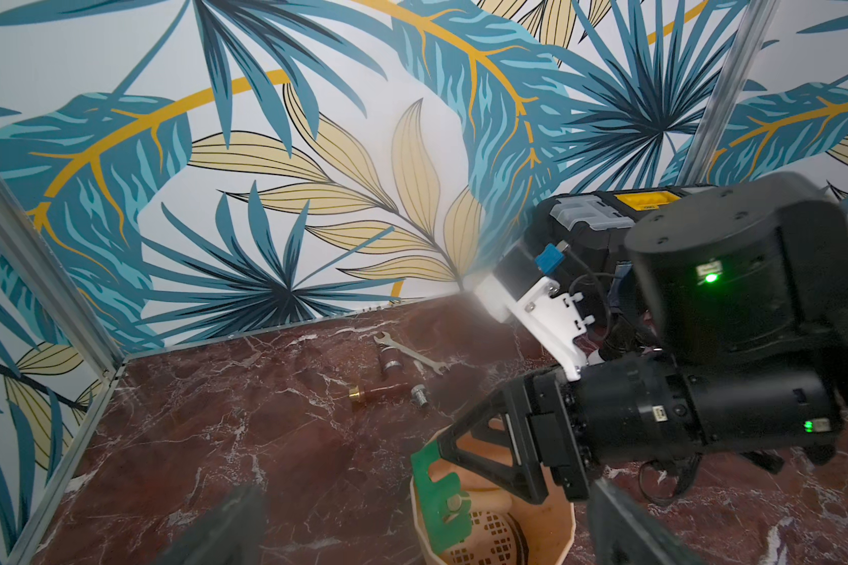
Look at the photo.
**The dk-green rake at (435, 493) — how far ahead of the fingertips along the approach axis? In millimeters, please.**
approximately 127 mm

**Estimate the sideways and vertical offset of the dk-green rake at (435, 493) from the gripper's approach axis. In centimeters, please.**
right 1.0 cm and down 17.7 cm

